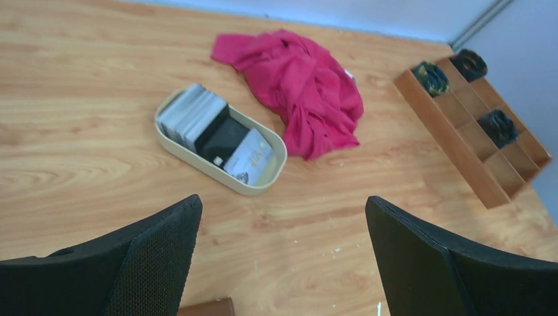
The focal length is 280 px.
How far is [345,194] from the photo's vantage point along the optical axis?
48.9 cm

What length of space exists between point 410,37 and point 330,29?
272 mm

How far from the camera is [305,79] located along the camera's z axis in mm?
484

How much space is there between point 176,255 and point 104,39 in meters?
0.488

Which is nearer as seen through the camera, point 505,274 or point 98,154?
point 505,274

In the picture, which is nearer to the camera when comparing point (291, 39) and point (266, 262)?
point (266, 262)

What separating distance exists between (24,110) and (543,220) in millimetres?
994

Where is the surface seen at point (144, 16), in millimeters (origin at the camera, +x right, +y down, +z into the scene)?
(-252, -261, 508)

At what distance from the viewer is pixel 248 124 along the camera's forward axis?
1.453ft

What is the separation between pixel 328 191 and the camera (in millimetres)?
479

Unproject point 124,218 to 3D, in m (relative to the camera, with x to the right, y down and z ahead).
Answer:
(-0.203, 0.074, 0.358)

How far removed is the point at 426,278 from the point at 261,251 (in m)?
0.338

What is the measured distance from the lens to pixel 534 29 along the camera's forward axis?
708 millimetres

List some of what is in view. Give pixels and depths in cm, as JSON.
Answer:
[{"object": "credit cards", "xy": [197, 118], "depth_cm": 39.1}, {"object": "beige dish", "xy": [190, 158], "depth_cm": 39.8}]

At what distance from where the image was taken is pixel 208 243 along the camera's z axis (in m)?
0.379

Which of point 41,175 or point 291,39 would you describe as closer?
point 41,175

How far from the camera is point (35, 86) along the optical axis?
390 millimetres

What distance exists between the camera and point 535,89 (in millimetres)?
714
